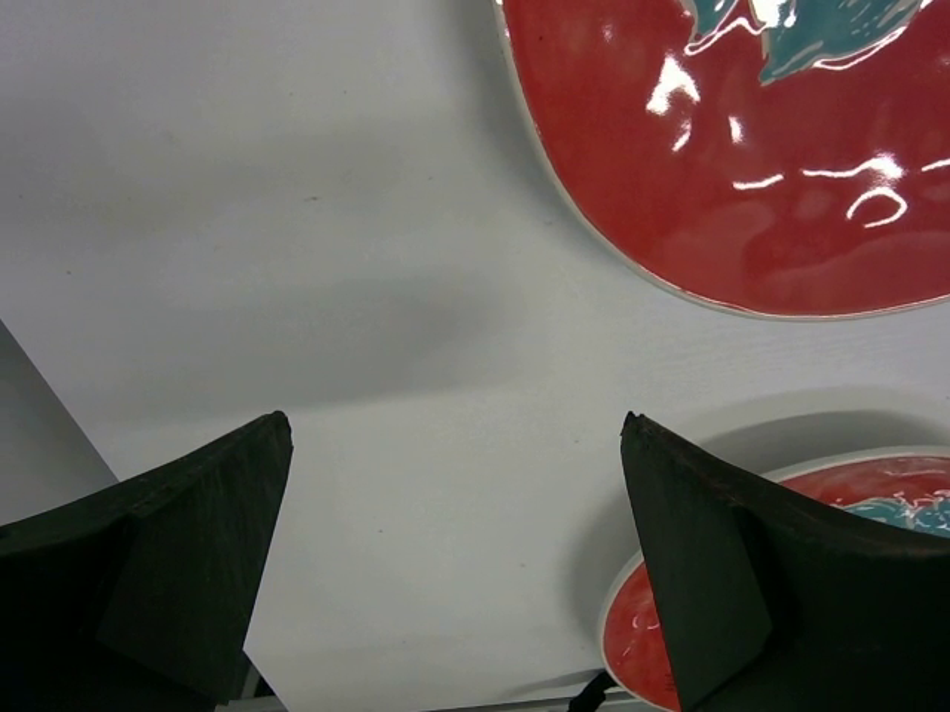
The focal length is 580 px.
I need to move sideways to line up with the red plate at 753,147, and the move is 0.09 m to the right.
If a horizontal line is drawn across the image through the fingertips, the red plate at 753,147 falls above it.
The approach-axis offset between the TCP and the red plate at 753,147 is 0.07 m.
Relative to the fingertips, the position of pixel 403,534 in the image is lower.
